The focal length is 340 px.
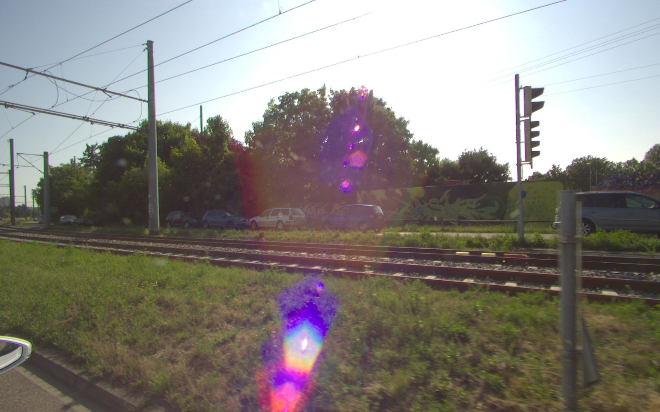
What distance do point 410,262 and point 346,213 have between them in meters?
12.8

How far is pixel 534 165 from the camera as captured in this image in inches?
374

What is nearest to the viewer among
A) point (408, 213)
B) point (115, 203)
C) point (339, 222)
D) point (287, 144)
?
point (339, 222)

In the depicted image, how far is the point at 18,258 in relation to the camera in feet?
26.6

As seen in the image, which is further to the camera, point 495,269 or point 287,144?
point 287,144

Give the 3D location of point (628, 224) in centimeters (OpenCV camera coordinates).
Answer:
(1046, 39, 1186)

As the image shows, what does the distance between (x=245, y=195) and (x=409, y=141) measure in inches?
831

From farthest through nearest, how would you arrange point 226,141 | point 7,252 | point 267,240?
1. point 226,141
2. point 267,240
3. point 7,252

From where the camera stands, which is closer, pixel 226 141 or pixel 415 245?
pixel 415 245

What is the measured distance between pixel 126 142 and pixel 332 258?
41.8 metres

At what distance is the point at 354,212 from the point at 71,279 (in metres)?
14.6

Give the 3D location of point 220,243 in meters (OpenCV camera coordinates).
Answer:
(-4.05, 1.10, 12.38)

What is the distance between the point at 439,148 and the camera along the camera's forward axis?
4735 cm

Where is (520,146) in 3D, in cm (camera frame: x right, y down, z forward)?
(542, -182, 964)

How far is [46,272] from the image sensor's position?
6.24 metres

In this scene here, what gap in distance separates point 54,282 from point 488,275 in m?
7.28

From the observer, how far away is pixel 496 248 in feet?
31.4

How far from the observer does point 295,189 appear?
30.9 m

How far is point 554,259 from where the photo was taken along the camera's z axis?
8110 mm

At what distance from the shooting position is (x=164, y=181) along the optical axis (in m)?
32.9

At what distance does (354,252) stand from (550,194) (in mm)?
18287

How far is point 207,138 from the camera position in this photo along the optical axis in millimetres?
30168
